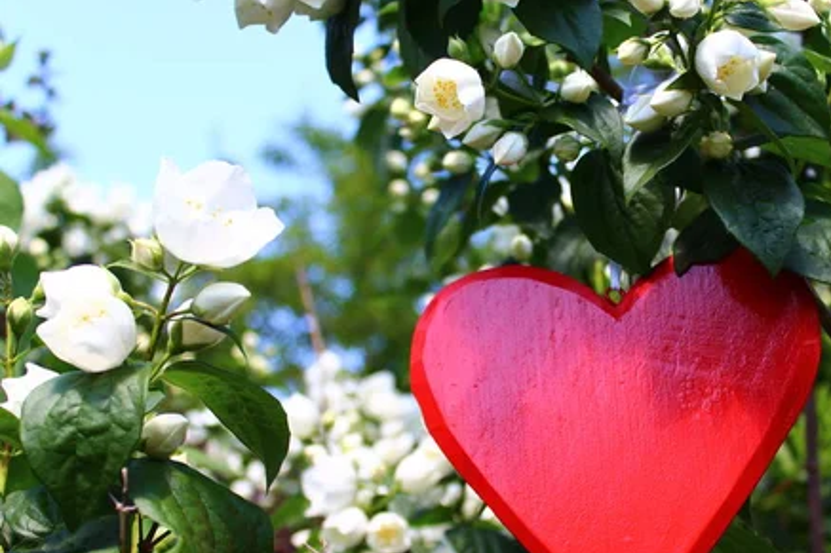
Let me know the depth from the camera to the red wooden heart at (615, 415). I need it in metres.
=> Approx. 0.541 m
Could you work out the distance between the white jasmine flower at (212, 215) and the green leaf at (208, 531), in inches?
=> Approx. 3.2 in
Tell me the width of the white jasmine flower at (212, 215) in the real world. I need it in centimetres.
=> Approx. 3.3 cm
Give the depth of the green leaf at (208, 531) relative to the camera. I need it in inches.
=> Approx. 19.5 in
